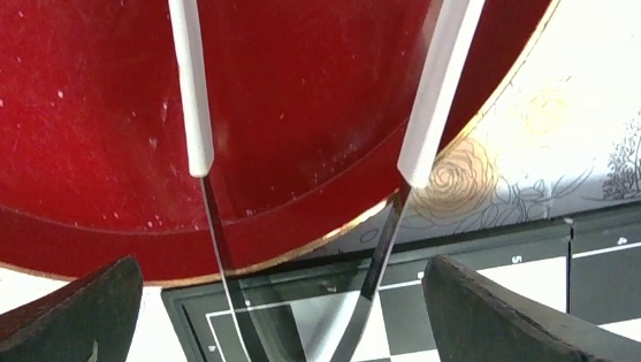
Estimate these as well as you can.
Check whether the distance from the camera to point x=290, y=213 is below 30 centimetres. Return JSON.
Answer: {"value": true}
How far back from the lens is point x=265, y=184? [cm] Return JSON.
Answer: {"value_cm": 19.5}
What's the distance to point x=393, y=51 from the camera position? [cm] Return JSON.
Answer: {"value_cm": 17.7}
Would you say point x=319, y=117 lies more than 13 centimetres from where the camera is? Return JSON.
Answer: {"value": true}
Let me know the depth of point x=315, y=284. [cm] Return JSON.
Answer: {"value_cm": 19.6}
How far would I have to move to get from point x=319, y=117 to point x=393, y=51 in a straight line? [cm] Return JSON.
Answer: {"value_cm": 3.5}
